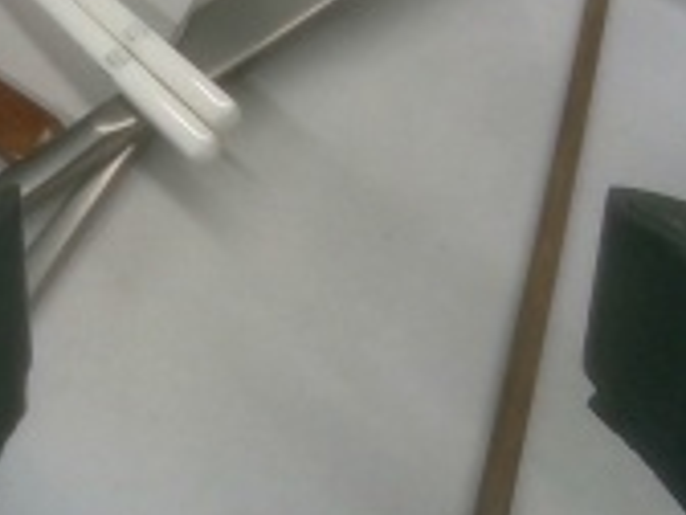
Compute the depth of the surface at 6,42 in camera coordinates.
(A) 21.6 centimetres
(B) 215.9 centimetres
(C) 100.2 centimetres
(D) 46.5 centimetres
A

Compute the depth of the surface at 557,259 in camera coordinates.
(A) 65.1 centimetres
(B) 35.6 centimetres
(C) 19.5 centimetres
C

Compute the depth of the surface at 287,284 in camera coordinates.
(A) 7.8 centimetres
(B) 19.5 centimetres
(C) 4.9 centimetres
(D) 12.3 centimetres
B

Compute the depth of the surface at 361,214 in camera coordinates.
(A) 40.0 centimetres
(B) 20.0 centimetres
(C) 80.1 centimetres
B

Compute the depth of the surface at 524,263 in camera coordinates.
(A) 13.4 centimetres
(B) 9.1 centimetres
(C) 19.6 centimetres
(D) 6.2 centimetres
C

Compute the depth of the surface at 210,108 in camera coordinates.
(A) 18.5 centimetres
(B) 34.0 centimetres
A

